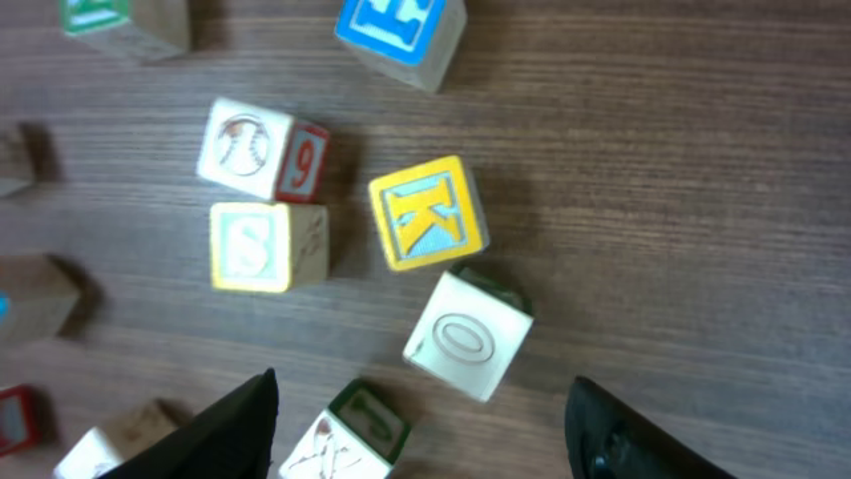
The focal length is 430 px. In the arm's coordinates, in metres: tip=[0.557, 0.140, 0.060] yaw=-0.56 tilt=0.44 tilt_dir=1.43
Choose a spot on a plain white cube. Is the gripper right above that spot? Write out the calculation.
Plain white cube: pixel (471, 330)
Where the gripper would land: (445, 348)
Error right in the image ≈ 0.007 m
Error up in the image ≈ 0.006 m
Image right, in the arm's axes = (cos(yaw), sin(yaw)) = (cos(-0.56), sin(-0.56)) = (0.847, -0.531)
Image up, in the arm's axes = (-sin(yaw), cos(yaw)) = (0.531, 0.847)
Move = error right × image right + error up × image up = 0.007 × (0.847, -0.531) + 0.006 × (0.531, 0.847) = (0.009, 0.001) m
New position = tip + move = (0.557, 0.140) + (0.009, 0.001) = (0.566, 0.141) m
Length of the move = √(0.009² + 0.001²) = 0.009 m
Lined up (within 0.02 m)? 0.009 < 0.02, so yes
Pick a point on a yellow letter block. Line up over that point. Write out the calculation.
Yellow letter block: pixel (427, 205)
Where the gripper would land: (445, 348)
Error right in the image ≈ -0.006 m
Error up in the image ≈ 0.043 m
Image right, in the arm's axes = (cos(yaw), sin(yaw)) = (cos(-0.56), sin(-0.56)) = (0.847, -0.531)
Image up, in the arm's axes = (-sin(yaw), cos(yaw)) = (0.531, 0.847)
Move = error right × image right + error up × image up = -0.006 × (0.847, -0.531) + 0.043 × (0.531, 0.847) = (0.018, 0.040) m
New position = tip + move = (0.557, 0.140) + (0.018, 0.040) = (0.575, 0.180) m
Length of the move = √(0.018² + 0.040²) = 0.044 m
Already lined up (within 0.02 m)? 0.044 ≥ 0.02, so no
